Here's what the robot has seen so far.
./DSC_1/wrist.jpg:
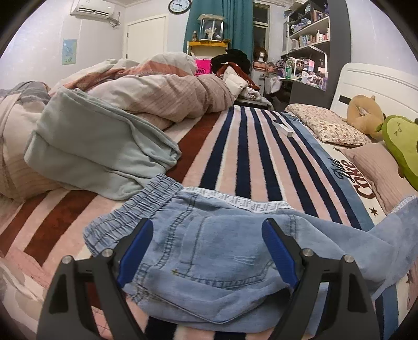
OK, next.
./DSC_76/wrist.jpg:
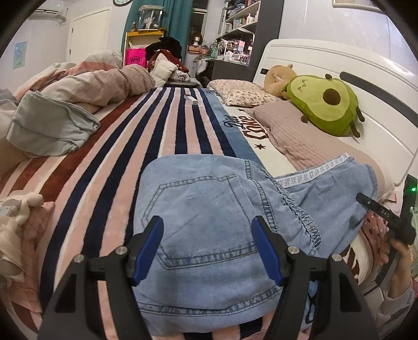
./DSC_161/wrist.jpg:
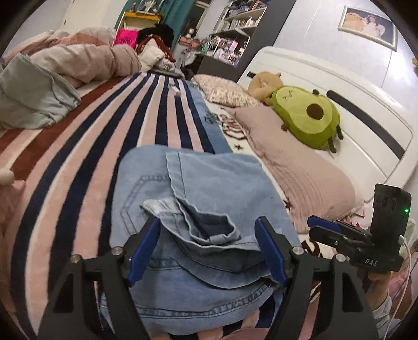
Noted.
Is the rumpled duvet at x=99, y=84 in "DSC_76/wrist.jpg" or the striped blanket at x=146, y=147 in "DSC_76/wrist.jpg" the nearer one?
The striped blanket

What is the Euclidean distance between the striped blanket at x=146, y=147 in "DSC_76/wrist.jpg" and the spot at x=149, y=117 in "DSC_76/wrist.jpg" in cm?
23.4 cm

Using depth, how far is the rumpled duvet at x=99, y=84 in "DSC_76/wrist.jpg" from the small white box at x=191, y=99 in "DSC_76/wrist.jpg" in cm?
48.5 cm

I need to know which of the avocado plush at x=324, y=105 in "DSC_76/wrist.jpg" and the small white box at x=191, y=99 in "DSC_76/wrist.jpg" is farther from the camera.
The small white box

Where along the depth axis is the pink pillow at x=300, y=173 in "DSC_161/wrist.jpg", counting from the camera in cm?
38.8 cm

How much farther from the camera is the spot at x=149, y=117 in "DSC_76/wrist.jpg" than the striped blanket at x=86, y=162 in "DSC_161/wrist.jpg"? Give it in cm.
33.9 cm

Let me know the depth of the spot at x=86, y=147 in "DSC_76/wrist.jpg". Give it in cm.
35.5 cm

